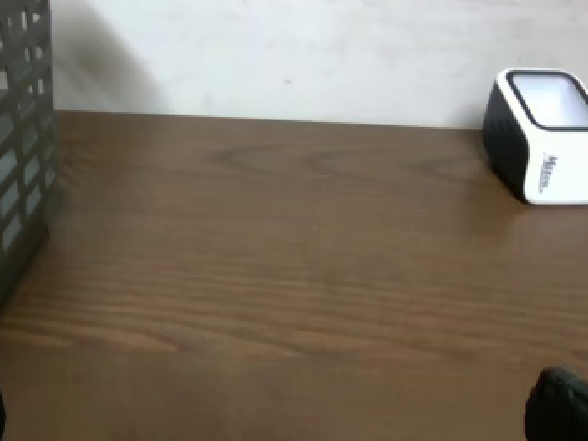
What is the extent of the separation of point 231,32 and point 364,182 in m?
0.215

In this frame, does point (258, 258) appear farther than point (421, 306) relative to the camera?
Yes

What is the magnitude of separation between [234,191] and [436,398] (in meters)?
0.240

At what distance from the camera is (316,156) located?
0.533 metres

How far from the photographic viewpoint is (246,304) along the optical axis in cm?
35.3

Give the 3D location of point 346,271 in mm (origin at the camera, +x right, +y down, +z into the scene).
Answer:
(37, 36, 390)

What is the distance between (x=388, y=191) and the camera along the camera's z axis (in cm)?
48.8

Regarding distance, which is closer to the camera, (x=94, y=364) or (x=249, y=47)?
(x=94, y=364)

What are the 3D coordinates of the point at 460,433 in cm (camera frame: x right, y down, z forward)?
(8.6, 11.1, 28.9)

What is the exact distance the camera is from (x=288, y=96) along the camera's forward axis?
1.974 ft

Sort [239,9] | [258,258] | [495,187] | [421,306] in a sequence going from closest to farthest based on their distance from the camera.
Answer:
1. [421,306]
2. [258,258]
3. [495,187]
4. [239,9]

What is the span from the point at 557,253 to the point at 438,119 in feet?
0.802

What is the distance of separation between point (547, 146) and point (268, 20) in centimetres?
29.2

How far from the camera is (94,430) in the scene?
26.8cm

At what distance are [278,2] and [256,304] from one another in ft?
1.096

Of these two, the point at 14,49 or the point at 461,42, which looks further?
the point at 461,42

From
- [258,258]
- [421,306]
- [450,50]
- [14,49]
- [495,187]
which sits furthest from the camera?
[450,50]

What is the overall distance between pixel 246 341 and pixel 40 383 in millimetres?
116

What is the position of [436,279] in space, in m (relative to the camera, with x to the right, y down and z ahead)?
(0.100, 0.042, 0.392)

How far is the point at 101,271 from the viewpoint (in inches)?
14.39

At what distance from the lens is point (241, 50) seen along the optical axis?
0.569 m

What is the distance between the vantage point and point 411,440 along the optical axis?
28.3 cm

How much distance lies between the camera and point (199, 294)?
0.356 metres
